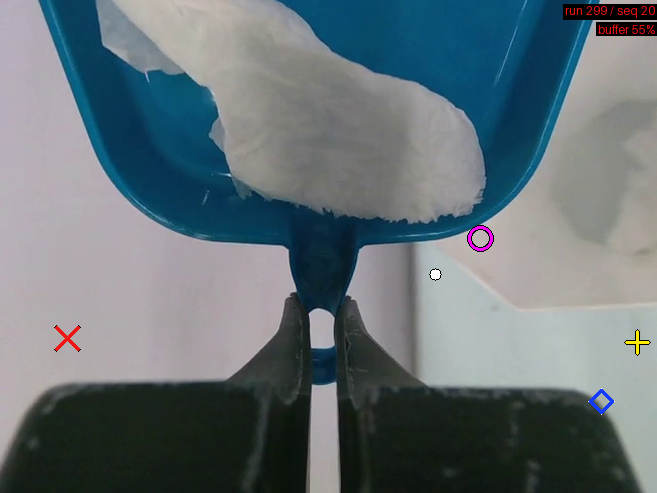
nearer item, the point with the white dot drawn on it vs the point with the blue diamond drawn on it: point with the blue diamond drawn on it
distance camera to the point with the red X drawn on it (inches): 16.9
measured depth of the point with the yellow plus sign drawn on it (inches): 15.5
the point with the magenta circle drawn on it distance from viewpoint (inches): 19.6
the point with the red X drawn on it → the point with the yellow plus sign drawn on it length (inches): 23.3
